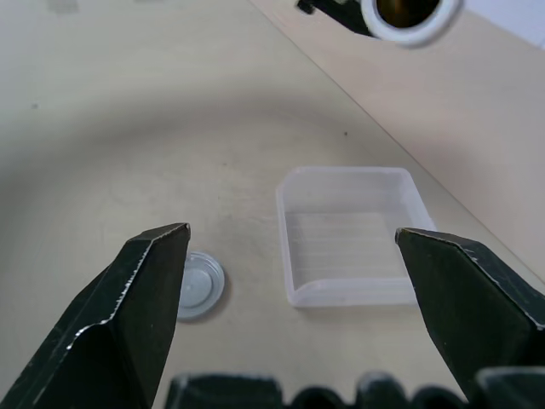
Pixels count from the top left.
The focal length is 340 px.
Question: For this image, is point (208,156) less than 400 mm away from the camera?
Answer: yes

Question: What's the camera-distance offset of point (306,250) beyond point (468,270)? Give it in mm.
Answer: 209 mm.

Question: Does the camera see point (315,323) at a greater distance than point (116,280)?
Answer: yes

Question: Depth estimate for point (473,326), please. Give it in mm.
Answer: Depth: 69 mm.

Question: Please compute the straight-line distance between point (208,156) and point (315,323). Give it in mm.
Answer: The distance is about 193 mm.

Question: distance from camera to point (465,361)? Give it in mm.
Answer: Approximately 71 mm.

